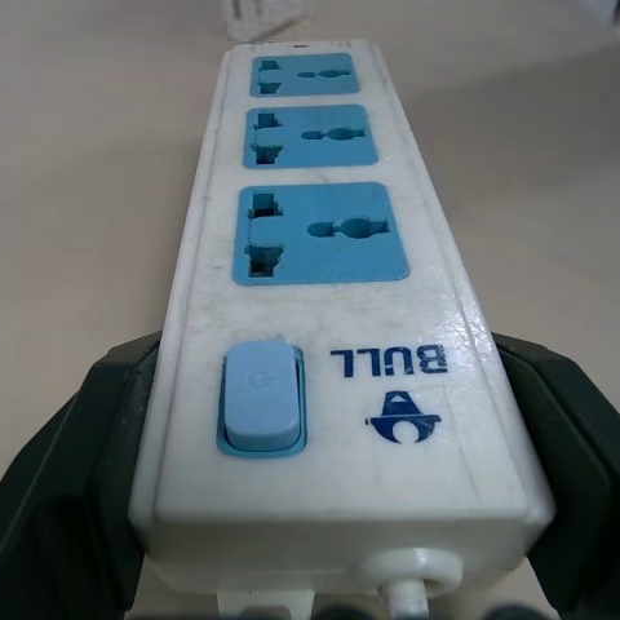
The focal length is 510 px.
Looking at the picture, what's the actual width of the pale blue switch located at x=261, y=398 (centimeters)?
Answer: ~1.0 cm.
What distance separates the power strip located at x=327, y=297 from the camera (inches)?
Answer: ~3.5 in.
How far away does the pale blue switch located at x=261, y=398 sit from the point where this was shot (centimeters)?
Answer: ~7.1 cm.
